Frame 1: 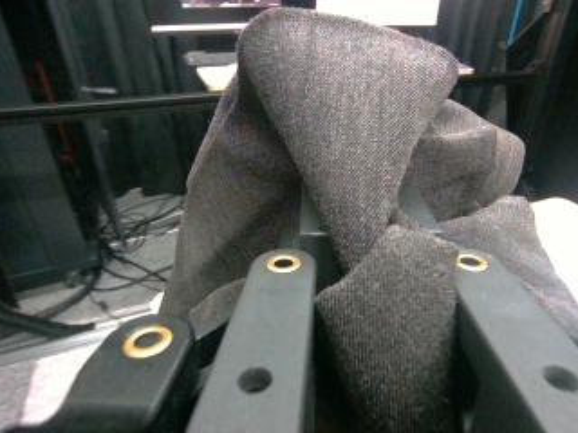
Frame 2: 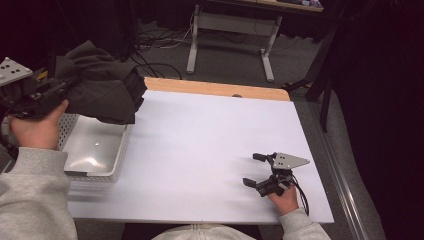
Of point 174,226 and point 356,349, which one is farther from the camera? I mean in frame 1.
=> point 174,226
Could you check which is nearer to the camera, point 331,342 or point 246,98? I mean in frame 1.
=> point 331,342
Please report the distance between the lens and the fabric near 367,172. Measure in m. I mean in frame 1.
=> 0.086 m
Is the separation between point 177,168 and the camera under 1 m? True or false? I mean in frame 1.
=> false
